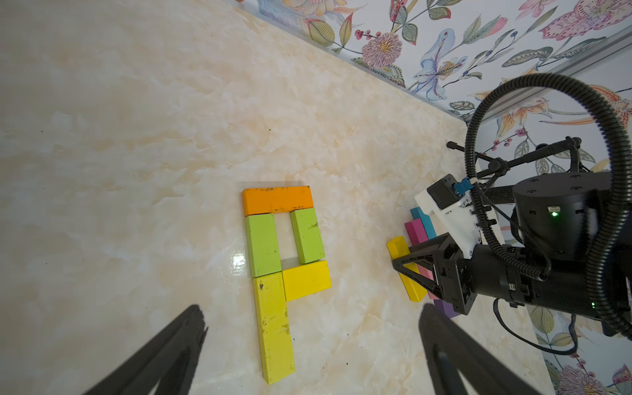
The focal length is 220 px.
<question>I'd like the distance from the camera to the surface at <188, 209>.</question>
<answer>22.2 centimeters</answer>
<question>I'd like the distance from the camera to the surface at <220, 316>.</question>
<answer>21.0 centimeters</answer>
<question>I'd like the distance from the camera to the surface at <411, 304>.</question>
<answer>34.6 centimeters</answer>
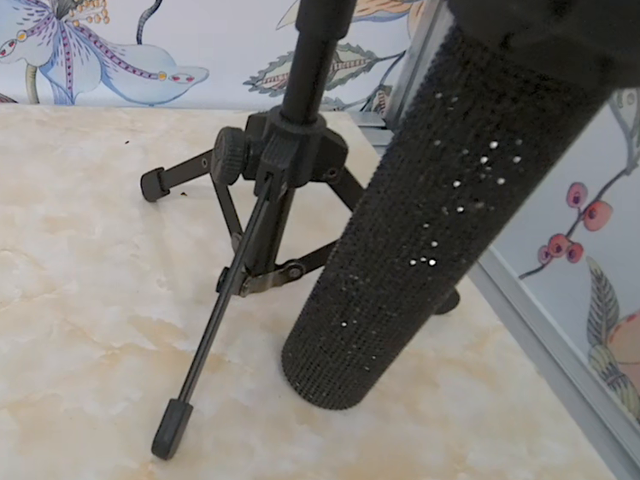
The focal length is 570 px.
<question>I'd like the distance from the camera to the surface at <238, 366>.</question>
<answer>26.4 centimeters</answer>
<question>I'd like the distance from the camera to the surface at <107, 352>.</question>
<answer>24.7 centimeters</answer>
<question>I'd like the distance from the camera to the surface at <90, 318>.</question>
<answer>26.0 centimeters</answer>
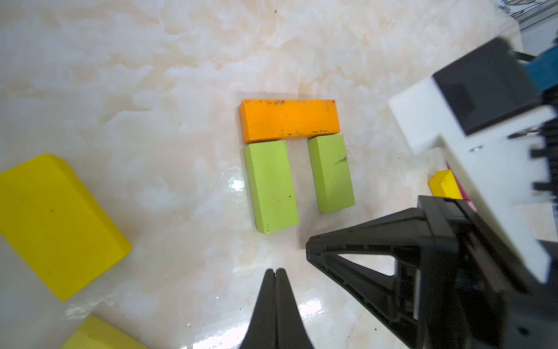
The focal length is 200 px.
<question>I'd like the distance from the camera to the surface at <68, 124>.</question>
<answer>10.8 centimeters</answer>
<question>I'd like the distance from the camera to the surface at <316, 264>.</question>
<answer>13.9 centimeters</answer>
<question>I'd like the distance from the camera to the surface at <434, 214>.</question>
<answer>11.4 centimeters</answer>
